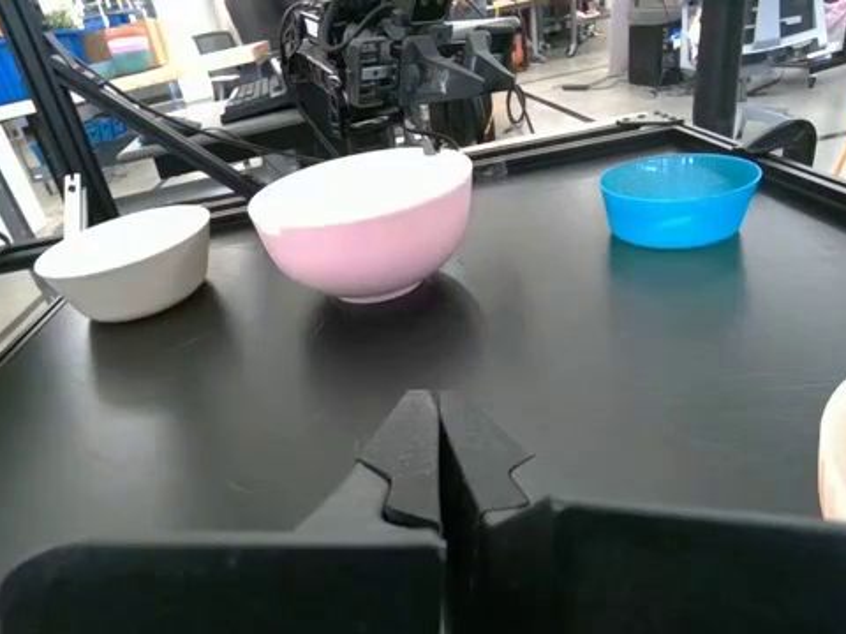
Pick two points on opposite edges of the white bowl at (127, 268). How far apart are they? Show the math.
Physical size ≈ 14.4 cm
Edges: (53, 288), (208, 245)
Size in pixels = sqrt((208 - 53)^2 + (288 - 245)^2) = 161 px
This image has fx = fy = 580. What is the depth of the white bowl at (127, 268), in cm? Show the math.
Distance = focal length * physical size / size in pixels = 580 * 14.4 / 161 = 51.9 cm
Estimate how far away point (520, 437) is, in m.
0.310
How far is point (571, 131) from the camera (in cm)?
75.1
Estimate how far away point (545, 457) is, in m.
0.294
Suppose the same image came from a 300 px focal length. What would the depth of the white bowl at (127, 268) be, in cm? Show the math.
Distance = focal length * physical size / size in pixels = 300 * 14.4 / 161 = 26.8 cm
